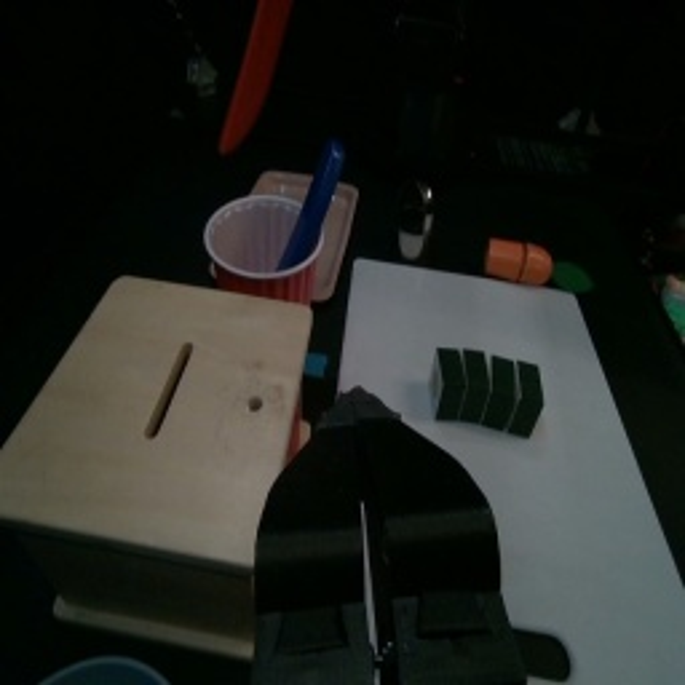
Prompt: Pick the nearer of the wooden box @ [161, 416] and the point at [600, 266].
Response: The wooden box @ [161, 416].

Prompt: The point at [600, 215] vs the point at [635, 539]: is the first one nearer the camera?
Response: No.

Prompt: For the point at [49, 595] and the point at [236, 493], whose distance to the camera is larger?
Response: The point at [49, 595].

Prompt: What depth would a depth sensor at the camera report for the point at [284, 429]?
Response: About 23.5 centimetres.

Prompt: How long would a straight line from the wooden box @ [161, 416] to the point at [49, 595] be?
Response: About 13.9 centimetres.

